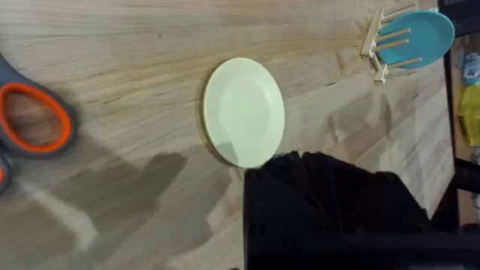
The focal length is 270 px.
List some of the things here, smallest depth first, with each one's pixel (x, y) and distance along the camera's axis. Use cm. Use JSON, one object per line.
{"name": "scissors with orange handle", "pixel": [10, 80], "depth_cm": 15.6}
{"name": "pale yellow plate", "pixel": [244, 109], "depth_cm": 29.2}
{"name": "teal plate", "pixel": [432, 34], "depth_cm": 46.1}
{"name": "wooden dish rack", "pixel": [373, 43], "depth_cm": 49.3}
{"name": "yellow plastic object", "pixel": [469, 108], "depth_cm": 181.9}

